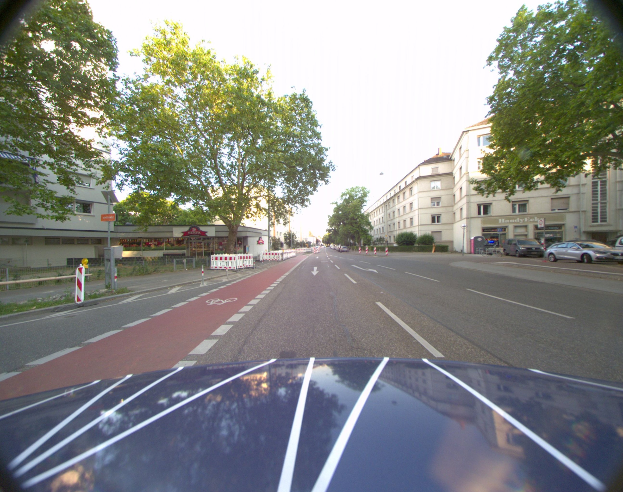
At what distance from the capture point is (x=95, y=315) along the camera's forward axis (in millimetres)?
6041

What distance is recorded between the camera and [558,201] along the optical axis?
25.8 m

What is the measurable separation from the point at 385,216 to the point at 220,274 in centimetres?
5637

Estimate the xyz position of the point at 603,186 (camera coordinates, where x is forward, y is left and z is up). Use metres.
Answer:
(24.38, -32.40, 6.85)

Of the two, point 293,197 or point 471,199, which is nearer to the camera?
point 293,197

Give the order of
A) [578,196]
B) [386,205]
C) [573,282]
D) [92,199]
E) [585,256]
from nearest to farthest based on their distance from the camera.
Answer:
1. [573,282]
2. [585,256]
3. [92,199]
4. [578,196]
5. [386,205]

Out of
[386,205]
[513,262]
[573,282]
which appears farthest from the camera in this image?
[386,205]

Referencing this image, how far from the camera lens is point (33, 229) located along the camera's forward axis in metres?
18.7

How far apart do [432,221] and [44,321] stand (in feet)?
145

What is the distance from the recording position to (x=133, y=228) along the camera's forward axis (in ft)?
80.1

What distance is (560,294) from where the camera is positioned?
726 centimetres

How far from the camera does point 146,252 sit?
2475 cm

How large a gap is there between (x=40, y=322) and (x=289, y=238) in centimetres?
5797

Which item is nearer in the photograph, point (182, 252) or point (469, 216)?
point (182, 252)

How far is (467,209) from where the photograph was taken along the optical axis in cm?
2921

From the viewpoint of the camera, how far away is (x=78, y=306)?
20.8ft

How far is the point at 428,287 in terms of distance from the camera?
834 centimetres

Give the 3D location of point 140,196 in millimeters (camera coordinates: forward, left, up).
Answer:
(18961, 14962, 4459)

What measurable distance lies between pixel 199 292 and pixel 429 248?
1260 inches

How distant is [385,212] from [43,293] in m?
63.8

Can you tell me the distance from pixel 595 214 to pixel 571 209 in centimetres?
223

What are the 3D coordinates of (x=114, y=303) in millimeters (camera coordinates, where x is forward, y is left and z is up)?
(7374, 6683, -1859)

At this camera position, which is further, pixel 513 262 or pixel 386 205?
pixel 386 205
